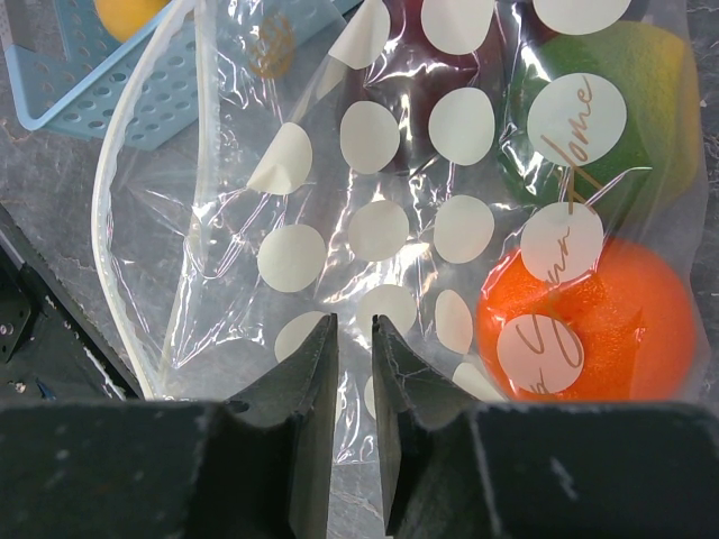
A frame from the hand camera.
| pixel (531, 52) depth estimate (meters) | 0.14 |
| additional distance pixel (55, 277) beyond pixel (455, 313) (meters) | 0.20 |
| sensor-to-pixel (24, 231) distance (meters) | 0.40 |
| closer one (pixel (708, 389), pixel (78, 305)) | pixel (708, 389) |
| depth of pixel (480, 73) (meters) | 0.16 |
